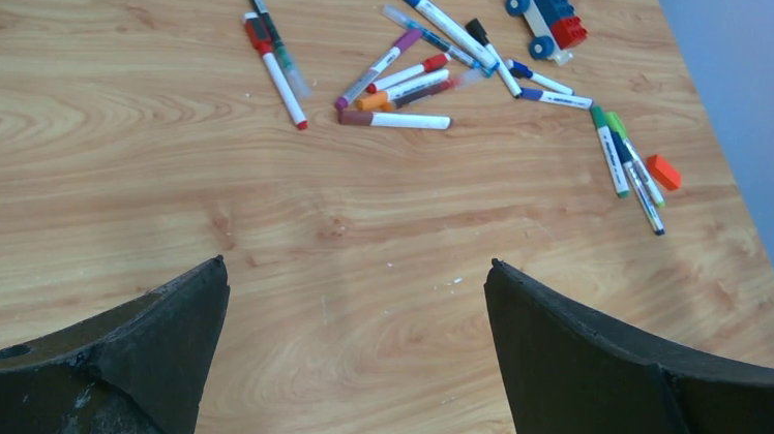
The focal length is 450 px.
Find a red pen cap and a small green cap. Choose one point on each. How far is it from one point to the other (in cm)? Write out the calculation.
Red pen cap: pixel (257, 30), depth ≈ 37.6 cm
Small green cap: pixel (616, 125), depth ≈ 57.2 cm
Difference across the image ≈ 41.8 cm
Depth difference = 57.2 - 37.6 = 19.6 cm
Distance = √(difference across the image² + depth difference²) = √(41.8² + 19.6²) = 46.2 cm
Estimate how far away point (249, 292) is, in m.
0.323
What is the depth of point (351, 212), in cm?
37.8
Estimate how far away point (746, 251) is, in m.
0.642
